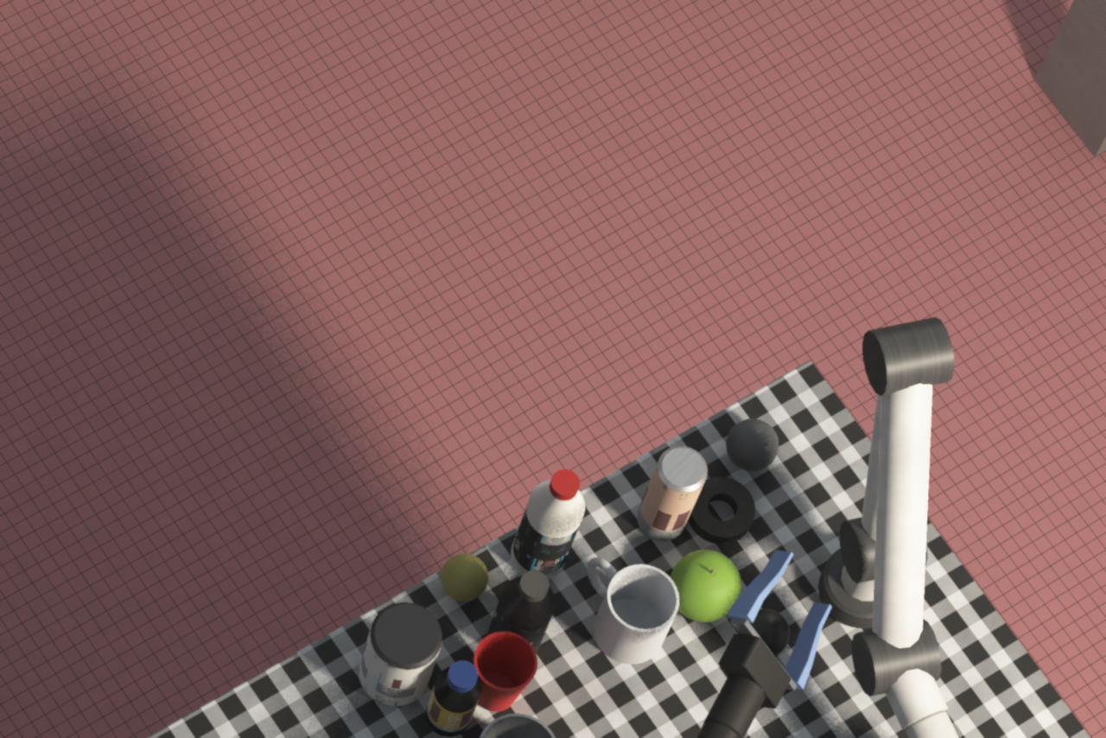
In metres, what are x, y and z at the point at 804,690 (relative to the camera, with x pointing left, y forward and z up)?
(-0.265, 4.732, -0.340)

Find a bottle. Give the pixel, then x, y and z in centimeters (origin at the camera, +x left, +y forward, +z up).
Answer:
[454,699], at (10.1, 456.9, -33.7)

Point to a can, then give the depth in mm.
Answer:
[671, 493], 4674 mm

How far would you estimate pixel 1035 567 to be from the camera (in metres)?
5.845

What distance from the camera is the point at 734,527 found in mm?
4782

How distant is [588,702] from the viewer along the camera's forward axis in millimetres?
4688

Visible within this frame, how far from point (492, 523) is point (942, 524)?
1.948 ft

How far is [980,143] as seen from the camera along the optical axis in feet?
20.068

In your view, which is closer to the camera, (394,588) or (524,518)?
(524,518)

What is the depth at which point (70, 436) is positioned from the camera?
18.744ft

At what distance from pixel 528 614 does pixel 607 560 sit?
19.0cm

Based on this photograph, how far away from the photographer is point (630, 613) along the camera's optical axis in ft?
15.537

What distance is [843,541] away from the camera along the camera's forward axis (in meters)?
4.690

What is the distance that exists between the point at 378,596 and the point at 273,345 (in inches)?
14.73

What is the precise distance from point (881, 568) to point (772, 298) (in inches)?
56.59

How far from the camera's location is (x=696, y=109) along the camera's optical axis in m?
6.071

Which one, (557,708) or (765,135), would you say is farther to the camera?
(765,135)

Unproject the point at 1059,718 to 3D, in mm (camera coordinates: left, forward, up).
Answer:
(-539, 4764, -372)

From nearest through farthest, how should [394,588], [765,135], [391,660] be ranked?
[391,660] → [394,588] → [765,135]
